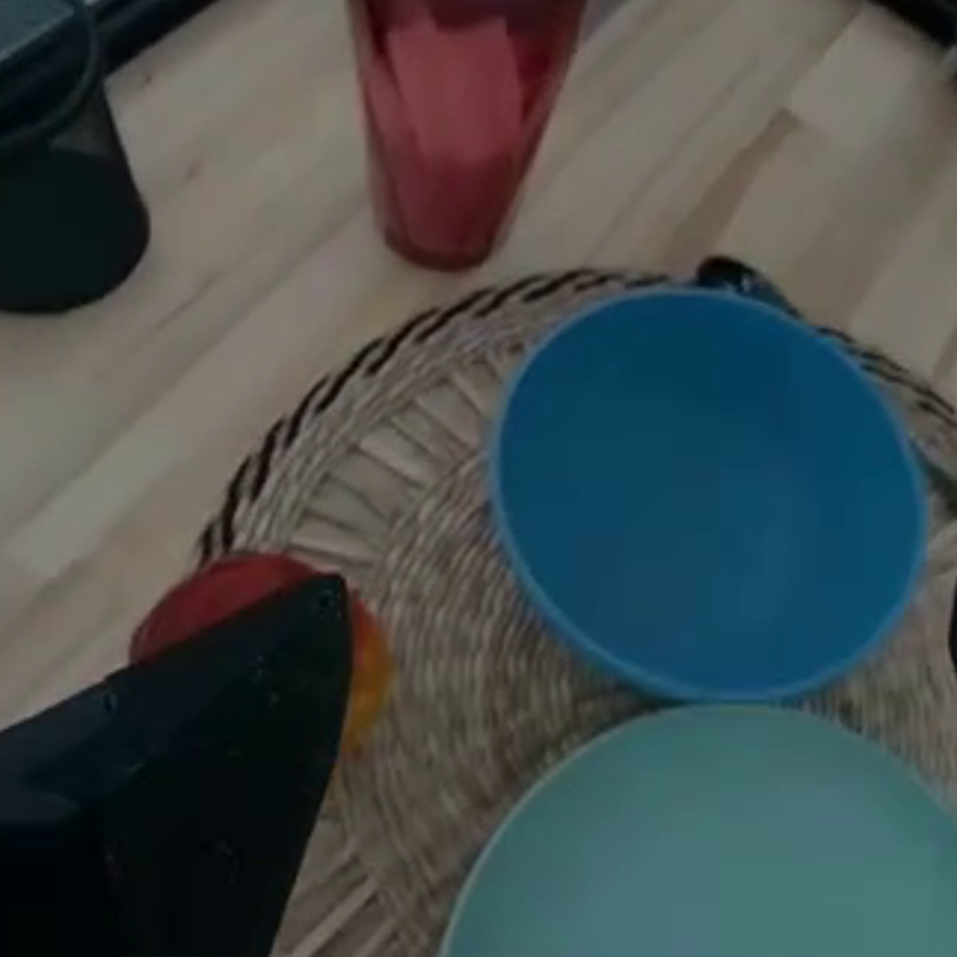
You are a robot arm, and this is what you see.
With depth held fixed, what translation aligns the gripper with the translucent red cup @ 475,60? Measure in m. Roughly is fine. left 0.05, up 0.07
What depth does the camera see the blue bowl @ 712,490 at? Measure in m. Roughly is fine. 0.38
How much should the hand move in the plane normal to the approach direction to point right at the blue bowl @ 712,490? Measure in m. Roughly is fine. right 0.04, down 0.09
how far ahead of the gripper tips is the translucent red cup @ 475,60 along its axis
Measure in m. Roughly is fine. 0.25
